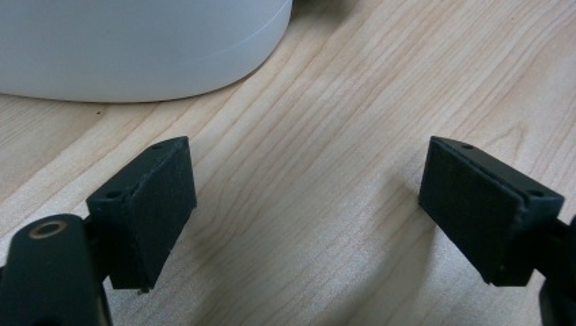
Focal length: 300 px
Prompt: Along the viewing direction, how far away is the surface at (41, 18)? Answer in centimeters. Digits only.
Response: 7.9

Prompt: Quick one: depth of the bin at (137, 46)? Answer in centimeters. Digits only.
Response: 9.0

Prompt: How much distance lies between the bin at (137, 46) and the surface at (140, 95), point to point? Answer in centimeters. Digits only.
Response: 2.4

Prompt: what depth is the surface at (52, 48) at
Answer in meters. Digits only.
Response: 0.088

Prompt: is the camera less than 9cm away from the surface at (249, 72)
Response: No.

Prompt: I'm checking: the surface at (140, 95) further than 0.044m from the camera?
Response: Yes.

